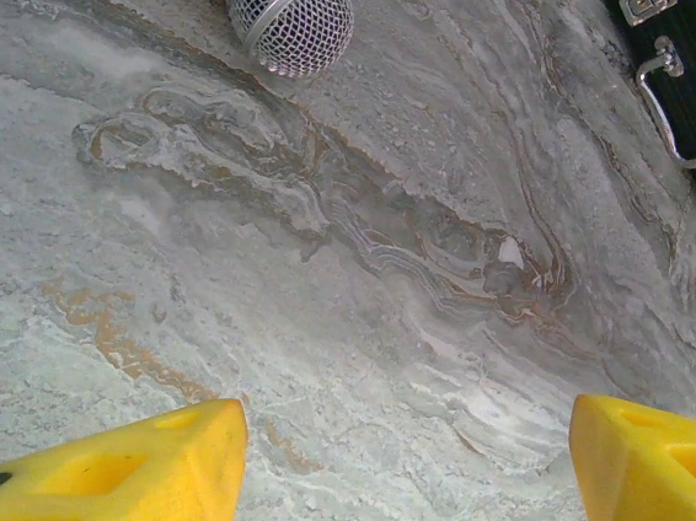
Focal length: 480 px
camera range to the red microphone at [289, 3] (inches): 7
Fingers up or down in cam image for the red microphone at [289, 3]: up
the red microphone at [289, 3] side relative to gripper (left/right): left
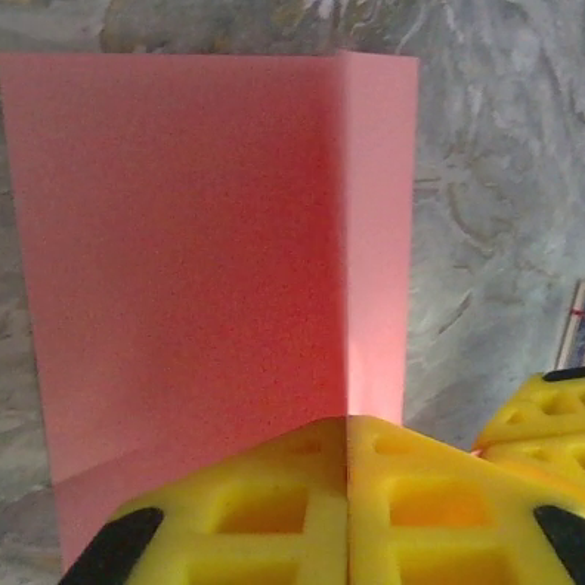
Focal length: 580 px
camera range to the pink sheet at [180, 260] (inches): 4
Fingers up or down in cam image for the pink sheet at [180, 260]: up
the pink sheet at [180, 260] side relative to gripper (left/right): left
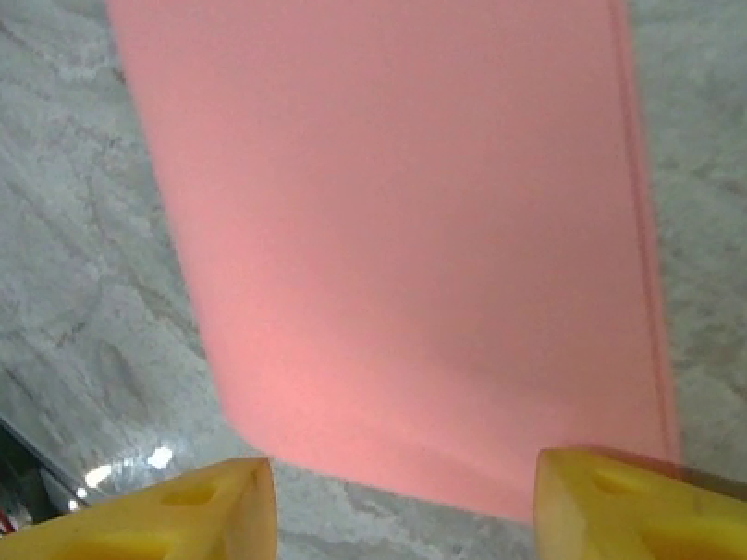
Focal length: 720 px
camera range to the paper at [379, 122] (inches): 4
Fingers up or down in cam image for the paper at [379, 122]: up
